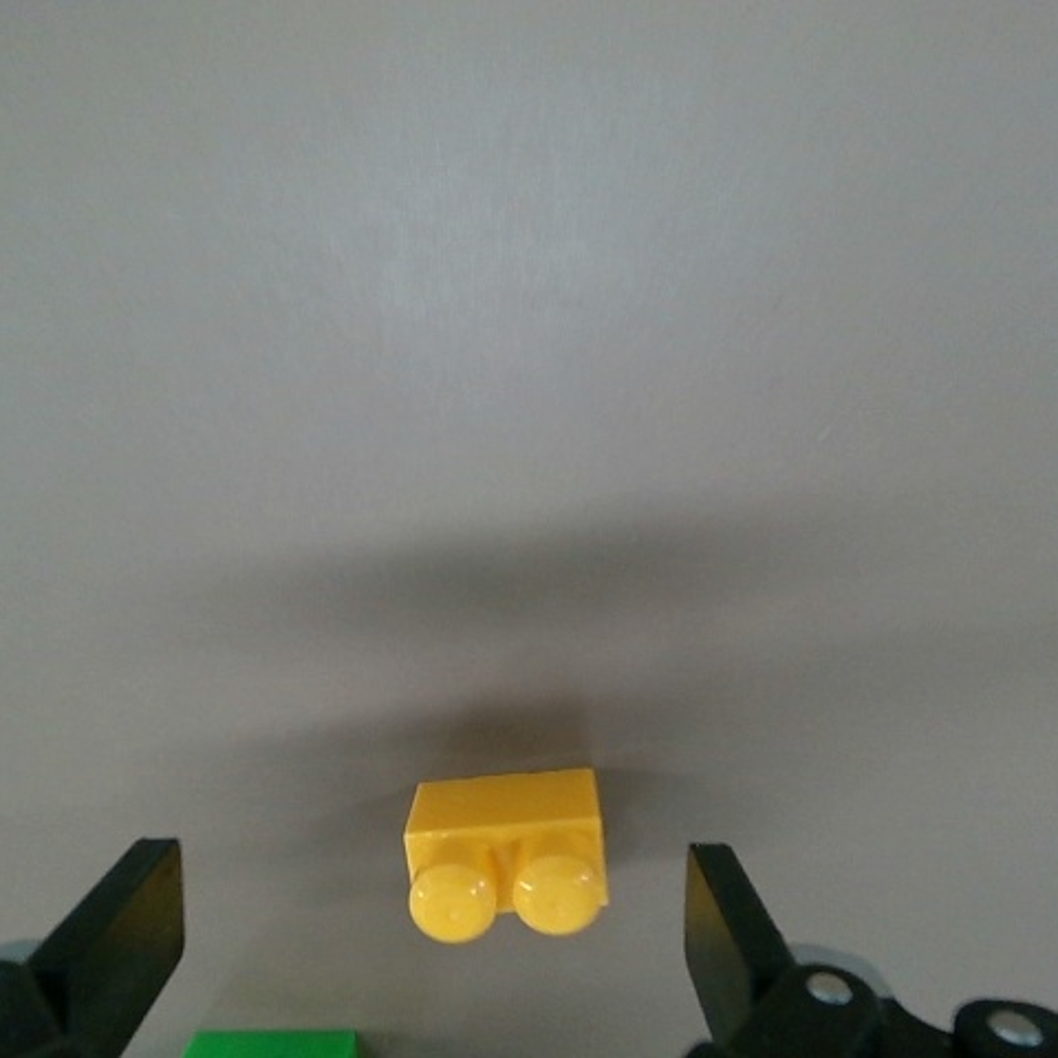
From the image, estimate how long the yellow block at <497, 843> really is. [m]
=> 0.062 meters or so.
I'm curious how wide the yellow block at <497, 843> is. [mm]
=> My estimate is 44 millimeters.
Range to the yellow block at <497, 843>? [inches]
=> I'd say 10.8 inches.
